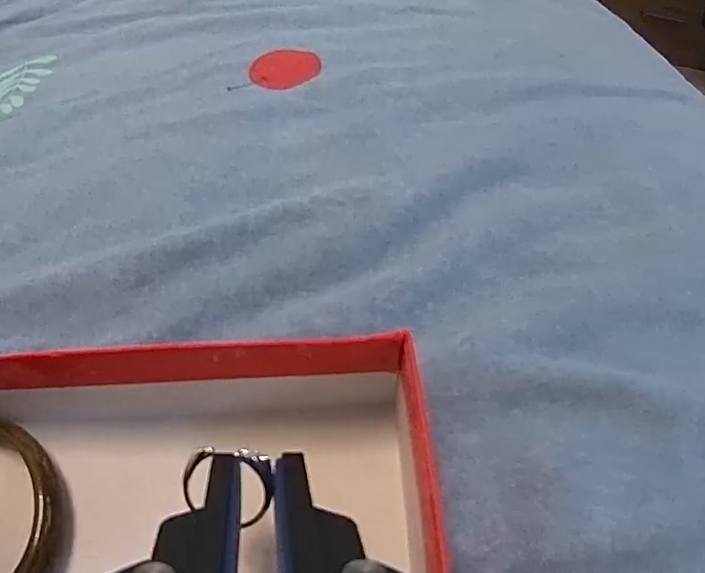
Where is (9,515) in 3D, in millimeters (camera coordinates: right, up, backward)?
(-107, -73, -138)

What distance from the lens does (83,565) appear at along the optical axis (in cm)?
13.0

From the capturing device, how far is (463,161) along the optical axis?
243 mm

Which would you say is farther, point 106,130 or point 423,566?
point 106,130

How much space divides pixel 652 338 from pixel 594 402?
0.041m

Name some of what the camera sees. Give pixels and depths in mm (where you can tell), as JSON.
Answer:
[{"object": "small silver ring", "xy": [201, 479]}, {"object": "bangle", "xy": [46, 510]}, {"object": "box", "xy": [121, 363], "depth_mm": 139}]

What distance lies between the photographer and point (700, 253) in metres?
0.211

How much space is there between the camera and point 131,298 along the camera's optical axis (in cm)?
19.5

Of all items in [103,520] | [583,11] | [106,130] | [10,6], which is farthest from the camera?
[10,6]

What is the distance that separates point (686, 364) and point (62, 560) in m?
0.218

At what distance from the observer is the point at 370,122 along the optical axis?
0.868 feet

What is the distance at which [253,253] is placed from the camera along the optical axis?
0.208 metres

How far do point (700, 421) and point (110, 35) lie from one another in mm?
435

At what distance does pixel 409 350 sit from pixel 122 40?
0.347 metres

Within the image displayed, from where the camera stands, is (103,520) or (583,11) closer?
(103,520)

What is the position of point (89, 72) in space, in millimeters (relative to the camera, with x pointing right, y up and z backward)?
(-173, 151, -324)

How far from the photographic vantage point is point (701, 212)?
9.07 inches

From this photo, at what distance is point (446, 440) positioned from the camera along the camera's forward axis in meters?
0.156
